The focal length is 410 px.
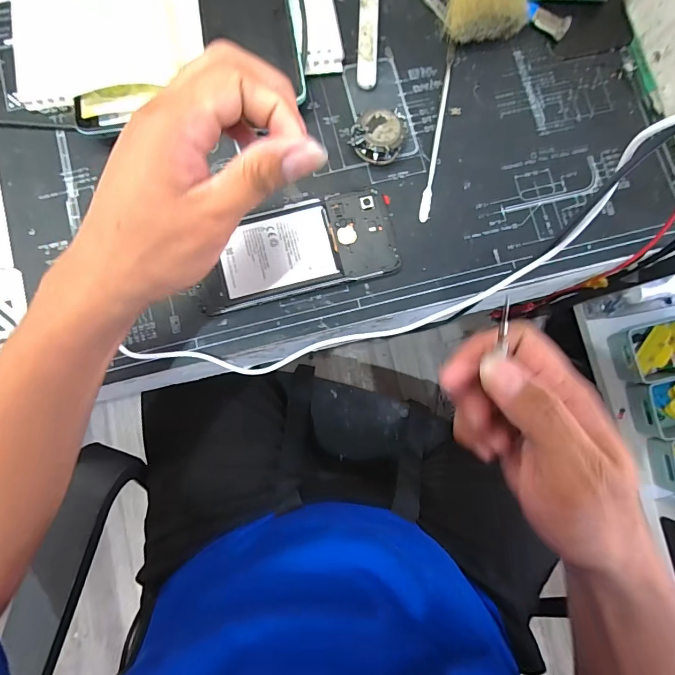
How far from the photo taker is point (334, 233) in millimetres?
322

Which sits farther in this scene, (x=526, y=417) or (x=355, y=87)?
(x=355, y=87)

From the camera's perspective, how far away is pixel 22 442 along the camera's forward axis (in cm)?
22.1

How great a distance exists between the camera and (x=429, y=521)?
451 mm

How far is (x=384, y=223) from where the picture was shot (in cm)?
32.5

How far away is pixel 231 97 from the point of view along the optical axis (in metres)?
0.187

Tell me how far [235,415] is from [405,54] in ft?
1.325

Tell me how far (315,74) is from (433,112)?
0.334ft

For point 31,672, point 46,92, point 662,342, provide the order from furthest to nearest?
point 662,342 → point 31,672 → point 46,92

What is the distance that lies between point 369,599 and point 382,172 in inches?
12.62

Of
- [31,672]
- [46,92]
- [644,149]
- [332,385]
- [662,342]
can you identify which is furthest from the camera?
[662,342]

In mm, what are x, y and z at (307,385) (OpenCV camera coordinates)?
(-45, 72, 609)

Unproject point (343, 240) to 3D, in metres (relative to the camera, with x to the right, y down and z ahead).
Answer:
(0.004, -0.076, 0.321)

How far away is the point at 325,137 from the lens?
33.9 cm

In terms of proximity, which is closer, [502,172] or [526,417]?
[526,417]

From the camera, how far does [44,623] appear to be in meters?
0.372

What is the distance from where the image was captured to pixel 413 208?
334mm

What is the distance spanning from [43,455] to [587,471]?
28.3cm

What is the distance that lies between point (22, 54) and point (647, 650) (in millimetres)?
586

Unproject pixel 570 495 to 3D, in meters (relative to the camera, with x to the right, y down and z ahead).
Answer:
(0.101, 0.069, 0.178)

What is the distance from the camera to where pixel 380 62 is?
13.61 inches

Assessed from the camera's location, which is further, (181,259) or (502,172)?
(502,172)

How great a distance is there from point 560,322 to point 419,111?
0.793 meters
